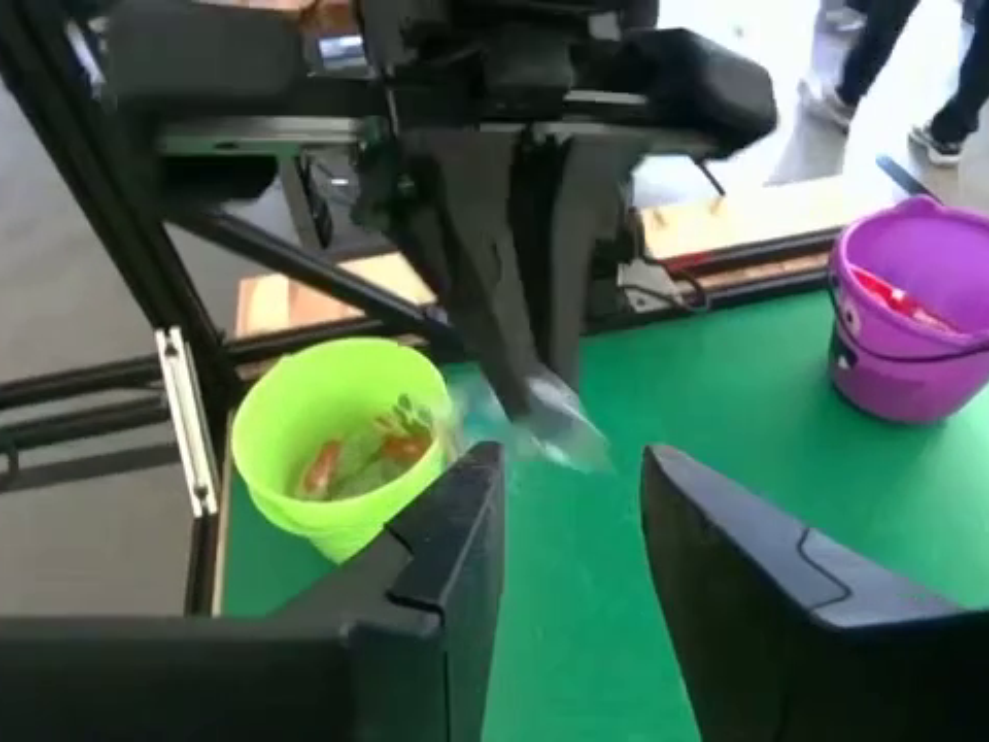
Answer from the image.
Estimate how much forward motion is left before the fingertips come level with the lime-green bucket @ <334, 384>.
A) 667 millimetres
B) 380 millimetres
B) 380 millimetres
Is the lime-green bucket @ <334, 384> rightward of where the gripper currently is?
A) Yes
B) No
B) No
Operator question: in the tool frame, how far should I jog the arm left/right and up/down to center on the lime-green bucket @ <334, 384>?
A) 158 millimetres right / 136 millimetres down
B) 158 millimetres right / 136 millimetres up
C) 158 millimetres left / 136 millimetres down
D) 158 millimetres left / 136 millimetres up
C) 158 millimetres left / 136 millimetres down
